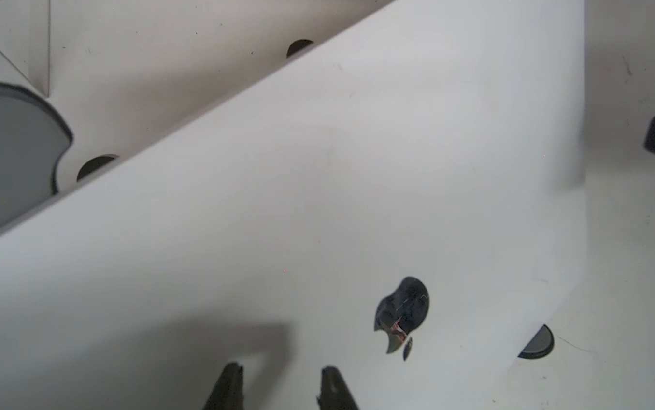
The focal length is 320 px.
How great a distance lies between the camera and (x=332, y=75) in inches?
3.93

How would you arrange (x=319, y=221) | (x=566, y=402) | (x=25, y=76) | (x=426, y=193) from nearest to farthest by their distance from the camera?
(x=319, y=221), (x=426, y=193), (x=25, y=76), (x=566, y=402)

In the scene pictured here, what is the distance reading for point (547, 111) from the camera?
0.596 feet

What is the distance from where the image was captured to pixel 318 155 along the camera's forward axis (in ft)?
0.34

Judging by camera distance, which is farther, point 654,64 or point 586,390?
point 654,64

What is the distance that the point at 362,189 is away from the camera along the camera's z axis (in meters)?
0.12

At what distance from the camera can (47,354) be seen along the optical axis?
0.07 metres

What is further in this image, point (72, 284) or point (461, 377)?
point (461, 377)

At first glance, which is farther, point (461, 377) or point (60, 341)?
point (461, 377)

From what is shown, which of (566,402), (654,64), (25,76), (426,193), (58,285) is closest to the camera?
(58,285)

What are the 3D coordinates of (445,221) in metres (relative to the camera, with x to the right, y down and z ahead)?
(0.050, 0.006, 0.150)

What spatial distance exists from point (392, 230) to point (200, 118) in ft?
0.27

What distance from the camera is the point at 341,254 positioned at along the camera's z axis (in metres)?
0.12

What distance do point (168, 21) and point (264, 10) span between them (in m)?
0.07

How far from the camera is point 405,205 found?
13.2 centimetres

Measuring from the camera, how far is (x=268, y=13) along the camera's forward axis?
0.25m

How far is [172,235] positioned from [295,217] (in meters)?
0.04

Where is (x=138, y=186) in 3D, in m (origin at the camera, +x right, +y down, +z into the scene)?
(-0.046, -0.004, 0.073)

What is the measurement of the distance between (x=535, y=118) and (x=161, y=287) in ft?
0.61

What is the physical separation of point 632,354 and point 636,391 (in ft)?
0.07

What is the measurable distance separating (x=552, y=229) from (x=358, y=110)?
167 mm

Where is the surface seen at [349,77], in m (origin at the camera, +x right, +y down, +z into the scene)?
(0.006, -0.038, 0.104)

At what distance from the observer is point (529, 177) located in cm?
18.5
